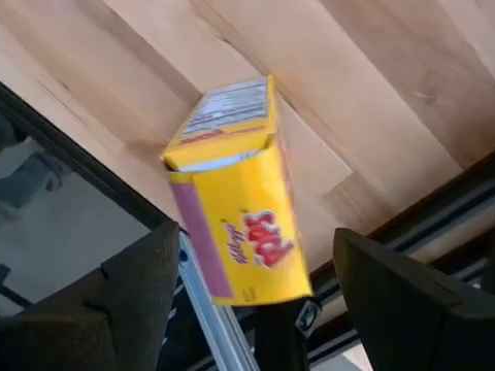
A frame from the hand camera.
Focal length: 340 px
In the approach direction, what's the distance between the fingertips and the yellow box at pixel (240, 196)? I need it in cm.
0.9
